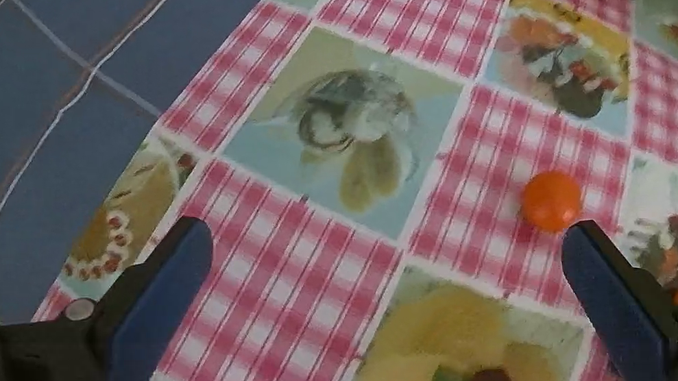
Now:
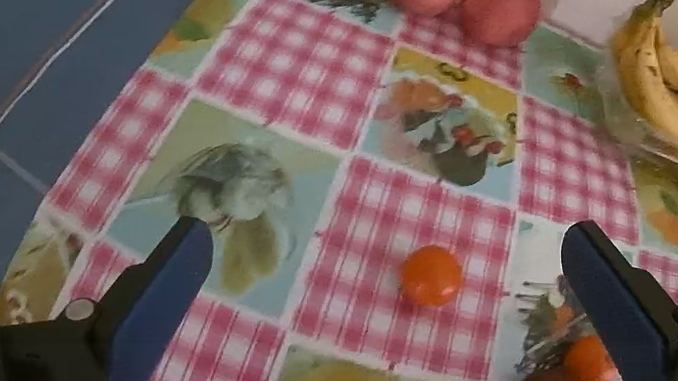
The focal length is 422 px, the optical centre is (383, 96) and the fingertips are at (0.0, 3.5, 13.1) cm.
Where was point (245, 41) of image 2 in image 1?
out of view
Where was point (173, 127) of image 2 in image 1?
[294, 53]
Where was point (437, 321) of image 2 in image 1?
[553, 250]
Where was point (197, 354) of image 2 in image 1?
[308, 273]
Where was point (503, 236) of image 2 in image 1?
[618, 170]
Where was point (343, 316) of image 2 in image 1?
[462, 239]
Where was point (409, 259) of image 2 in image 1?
[528, 185]
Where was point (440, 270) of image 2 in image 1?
[560, 196]
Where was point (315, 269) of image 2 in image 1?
[435, 191]
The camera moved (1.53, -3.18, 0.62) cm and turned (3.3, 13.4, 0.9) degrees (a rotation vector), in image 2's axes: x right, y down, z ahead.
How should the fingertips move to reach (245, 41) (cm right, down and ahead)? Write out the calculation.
Same point in image 1: out of view, so can't triangulate
Depth by eye ≈ 30.8 cm
Right of the camera ≈ -10.5 cm
Down from the camera ≈ -4.2 cm
From the fingertips = (right, down, depth) − fingertips = (-10.5, -4.2, 30.8) − (0.0, 3.5, 13.1) = (-10.5, -7.7, 17.7) cm
Is that point where the fingertips would close? no
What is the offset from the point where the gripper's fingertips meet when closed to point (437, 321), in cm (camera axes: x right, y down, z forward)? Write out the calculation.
Same point in image 1: (553, 250)
Lens distortion: too large to triangulate
Depth by eye ≈ 22.3 cm
Right of the camera ≈ 3.2 cm
Down from the camera ≈ 13.3 cm
From the fingertips = (right, down, depth) − fingertips = (3.2, 13.3, 22.3) − (0.0, 3.5, 13.1) = (3.2, 9.8, 9.2) cm
Is that point where the fingertips would close? no
